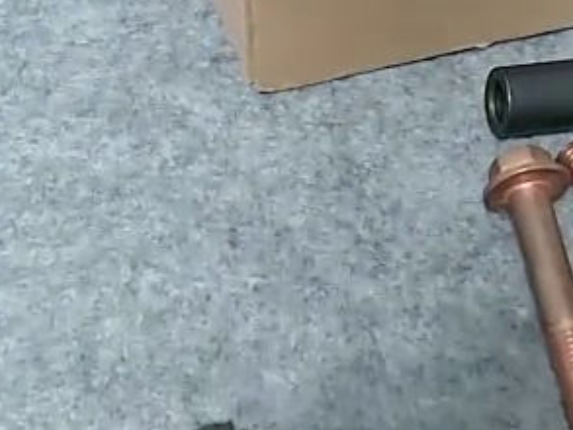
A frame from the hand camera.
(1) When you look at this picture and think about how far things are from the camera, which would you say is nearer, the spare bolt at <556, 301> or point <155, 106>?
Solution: the spare bolt at <556, 301>
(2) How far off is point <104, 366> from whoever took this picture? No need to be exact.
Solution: about 197 millimetres
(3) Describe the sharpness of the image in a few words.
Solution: Somewhat soft and blurry
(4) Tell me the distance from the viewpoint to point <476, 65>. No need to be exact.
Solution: about 255 millimetres
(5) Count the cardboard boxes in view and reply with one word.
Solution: One
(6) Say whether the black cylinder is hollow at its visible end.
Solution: Yes, its end is open
